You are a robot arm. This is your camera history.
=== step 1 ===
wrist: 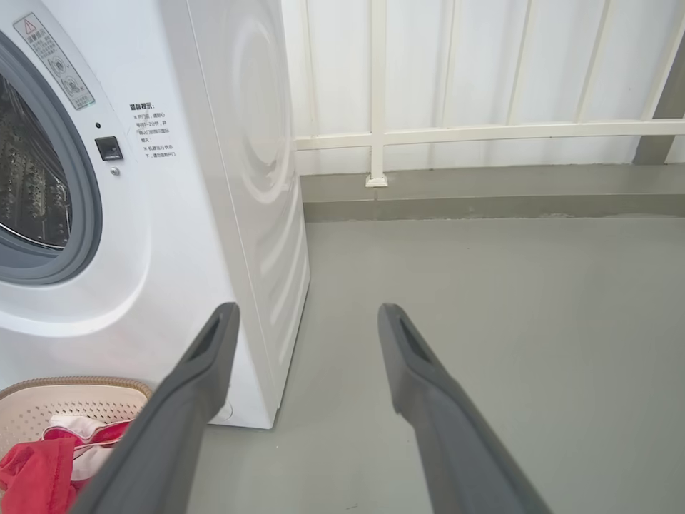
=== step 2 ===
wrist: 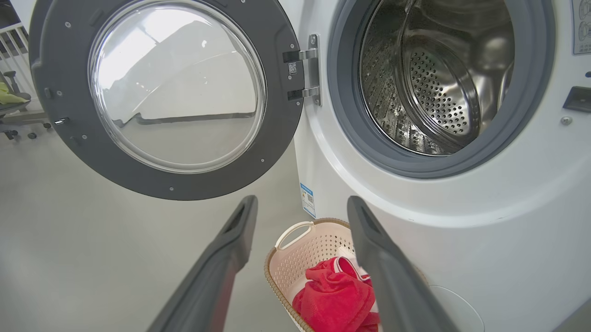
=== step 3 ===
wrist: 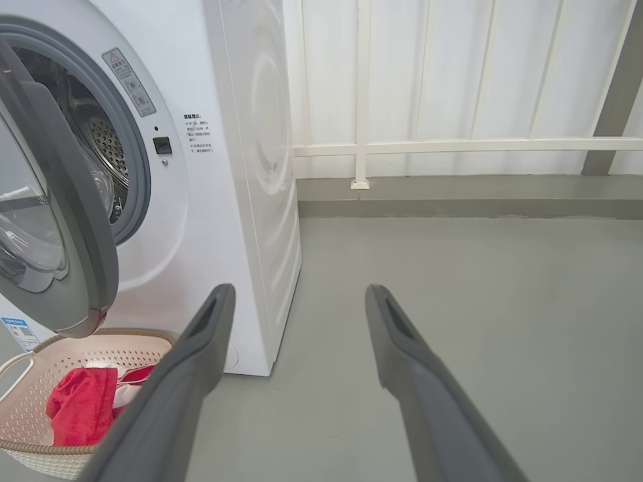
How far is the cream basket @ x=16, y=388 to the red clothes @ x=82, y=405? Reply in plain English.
Straight-line distance, the cream basket @ x=16, y=388 to the red clothes @ x=82, y=405: 19.2 cm.
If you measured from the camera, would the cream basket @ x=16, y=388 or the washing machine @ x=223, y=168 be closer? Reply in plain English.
Comparing the cream basket @ x=16, y=388 and the washing machine @ x=223, y=168, the smaller distance from the camera belongs to the washing machine.
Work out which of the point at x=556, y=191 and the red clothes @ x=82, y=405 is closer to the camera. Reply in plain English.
Of the point at x=556, y=191 and the red clothes @ x=82, y=405, the camera is closer to the red clothes @ x=82, y=405.
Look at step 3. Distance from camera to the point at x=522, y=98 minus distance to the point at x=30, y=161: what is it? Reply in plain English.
The depth gap between the point at x=30, y=161 and the farther point at x=522, y=98 is 84.5 cm.
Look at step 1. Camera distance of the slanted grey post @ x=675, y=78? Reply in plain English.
Relative to the camera, the slanted grey post @ x=675, y=78 sits at a depth of 96.9 cm.
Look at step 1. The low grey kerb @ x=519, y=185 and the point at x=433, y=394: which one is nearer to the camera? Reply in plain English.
Out of the low grey kerb @ x=519, y=185 and the point at x=433, y=394, closest to the camera is the point at x=433, y=394.
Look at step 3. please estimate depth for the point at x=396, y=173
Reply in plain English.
The picture puts the point at x=396, y=173 at a depth of 127.8 cm.
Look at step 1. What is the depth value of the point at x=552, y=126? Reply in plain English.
From where the picture was taken, the point at x=552, y=126 is about 102.9 cm away.
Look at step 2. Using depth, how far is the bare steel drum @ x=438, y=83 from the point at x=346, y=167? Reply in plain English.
In the real scene, the bare steel drum @ x=438, y=83 and the point at x=346, y=167 are separated by 33.1 cm, point to point.
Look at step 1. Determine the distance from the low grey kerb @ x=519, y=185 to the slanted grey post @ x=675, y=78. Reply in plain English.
Between the low grey kerb @ x=519, y=185 and the slanted grey post @ x=675, y=78, the distance is 45.9 cm.
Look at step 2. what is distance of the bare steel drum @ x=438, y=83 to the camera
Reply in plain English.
From the lens, the bare steel drum @ x=438, y=83 is about 56.0 cm away.
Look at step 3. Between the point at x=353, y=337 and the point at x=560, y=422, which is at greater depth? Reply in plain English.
As for the point at x=353, y=337 and the point at x=560, y=422, the farther away is the point at x=353, y=337.
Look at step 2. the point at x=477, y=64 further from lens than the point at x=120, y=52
Yes
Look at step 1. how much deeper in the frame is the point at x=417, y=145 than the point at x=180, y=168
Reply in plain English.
Subtracting the depth of the point at x=180, y=168 from that of the point at x=417, y=145 gives 84.2 cm.
